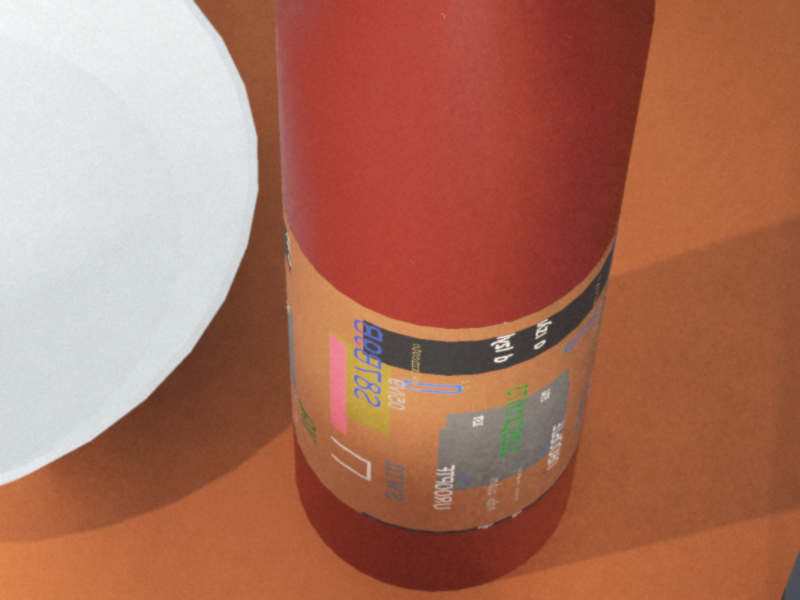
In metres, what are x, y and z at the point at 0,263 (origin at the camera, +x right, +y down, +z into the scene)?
(-0.132, -0.012, 0.755)

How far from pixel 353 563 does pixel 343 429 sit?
8.2 centimetres

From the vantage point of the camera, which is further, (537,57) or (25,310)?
(25,310)

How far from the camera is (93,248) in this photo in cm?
75.9

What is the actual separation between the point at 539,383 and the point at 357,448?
61 mm

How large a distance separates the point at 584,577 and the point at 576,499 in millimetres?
27

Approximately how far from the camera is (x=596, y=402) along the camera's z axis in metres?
0.74

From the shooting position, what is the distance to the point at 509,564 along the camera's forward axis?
697mm

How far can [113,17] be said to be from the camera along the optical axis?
784mm

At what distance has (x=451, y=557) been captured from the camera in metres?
0.68

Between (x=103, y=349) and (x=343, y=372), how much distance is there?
15.5 cm

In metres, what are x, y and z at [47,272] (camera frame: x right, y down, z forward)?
(-0.116, -0.009, 0.753)

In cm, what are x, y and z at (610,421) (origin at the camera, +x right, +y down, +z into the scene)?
(6.7, 3.9, 73.2)

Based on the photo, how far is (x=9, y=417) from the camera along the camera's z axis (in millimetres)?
724

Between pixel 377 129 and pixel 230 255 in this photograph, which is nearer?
pixel 377 129

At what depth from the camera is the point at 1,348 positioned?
2.420 ft

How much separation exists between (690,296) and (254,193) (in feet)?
0.49

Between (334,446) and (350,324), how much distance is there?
7.3cm

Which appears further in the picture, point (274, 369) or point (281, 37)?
point (274, 369)

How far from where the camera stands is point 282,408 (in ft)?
2.40

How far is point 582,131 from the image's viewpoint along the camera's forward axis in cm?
51.2
